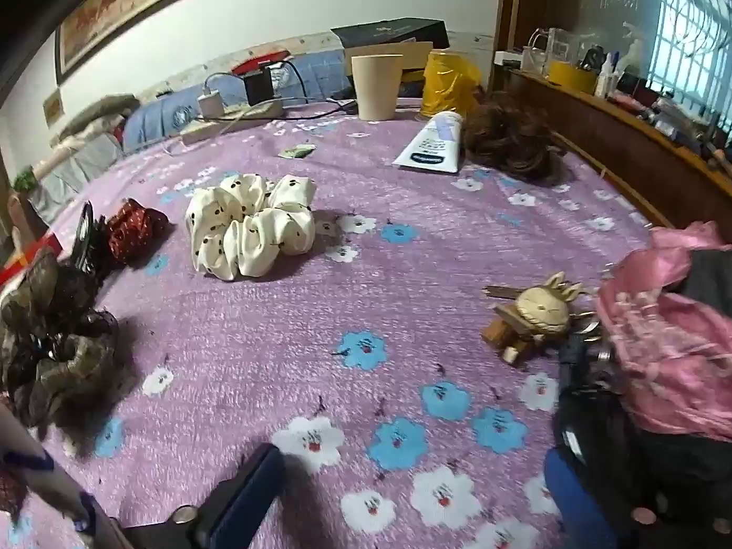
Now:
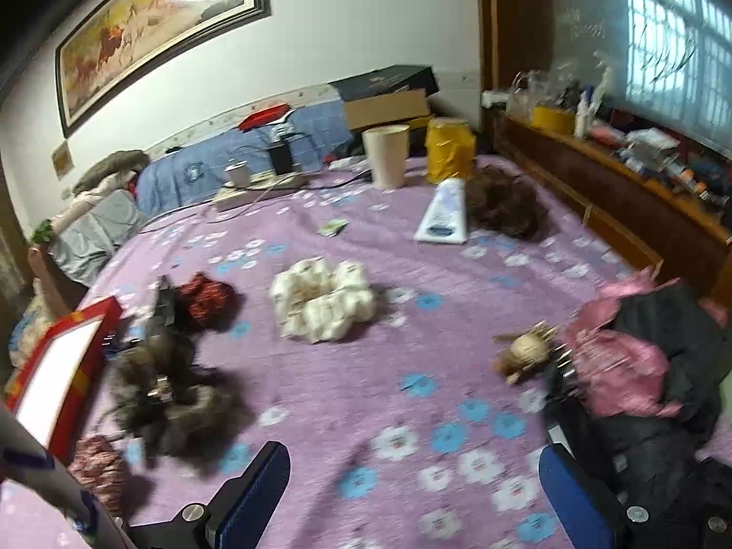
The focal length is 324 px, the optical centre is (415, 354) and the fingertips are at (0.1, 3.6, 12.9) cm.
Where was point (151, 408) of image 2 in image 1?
[26, 365]
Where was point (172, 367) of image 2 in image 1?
[52, 310]
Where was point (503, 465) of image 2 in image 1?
[485, 498]
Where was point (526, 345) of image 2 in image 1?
[540, 303]
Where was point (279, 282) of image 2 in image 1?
[197, 199]
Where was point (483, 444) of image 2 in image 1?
[455, 459]
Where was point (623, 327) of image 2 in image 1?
[695, 293]
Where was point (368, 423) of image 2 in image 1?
[275, 405]
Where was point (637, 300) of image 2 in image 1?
[711, 258]
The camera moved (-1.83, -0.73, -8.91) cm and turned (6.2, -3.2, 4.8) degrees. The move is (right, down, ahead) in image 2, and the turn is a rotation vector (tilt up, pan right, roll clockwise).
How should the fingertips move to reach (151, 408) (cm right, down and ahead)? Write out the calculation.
Match in image 1: (26, 365)
Lens distortion: too large to triangulate
Depth by eye ≈ 17.1 cm
Right of the camera ≈ -18.7 cm
Down from the camera ≈ 3.9 cm
From the fingertips = (right, down, depth) − fingertips = (-18.7, 3.9, 17.1) − (0.1, 3.6, 12.9) = (-18.8, 0.3, 4.2) cm
Would the fingertips close on that exact spot? no
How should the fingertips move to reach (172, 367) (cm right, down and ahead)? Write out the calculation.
Match in image 1: (52, 310)
Lens distortion: too large to triangulate
Depth by eye ≈ 19.7 cm
Right of the camera ≈ -18.7 cm
Down from the camera ≈ 1.0 cm
From the fingertips = (right, down, depth) − fingertips = (-18.7, 1.0, 19.7) − (0.1, 3.6, 12.9) = (-18.8, -2.6, 6.8) cm
Would the fingertips close on that exact spot? no
